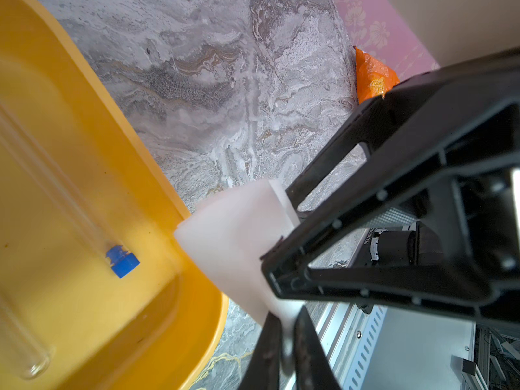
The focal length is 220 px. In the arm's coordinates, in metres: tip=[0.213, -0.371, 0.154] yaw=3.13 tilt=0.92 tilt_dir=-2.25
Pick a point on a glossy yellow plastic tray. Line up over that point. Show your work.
Glossy yellow plastic tray: pixel (77, 192)
Going straight down, the gripper lands at: (195, 278)
Error right in the image ~ -0.085 m
Error up in the image ~ 0.062 m
Image right, in the arm's axes = (cos(yaw), sin(yaw)) = (cos(3.13), sin(3.13)) = (-1.000, 0.012)
Image up, in the arm's axes = (-sin(yaw), cos(yaw)) = (-0.012, -1.000)
Move = error right * image right + error up * image up = -0.085 * (-1.000, 0.012) + 0.062 * (-0.012, -1.000) = (0.084, -0.063) m
Goal = tip + move = (0.213, -0.371) + (0.084, -0.063) = (0.297, -0.434) m
Distance to move = sqrt(0.084**2 + (-0.063)**2) = 0.105 m
Lined up already (within 0.02 m)? 0.105 >= 0.02, so no
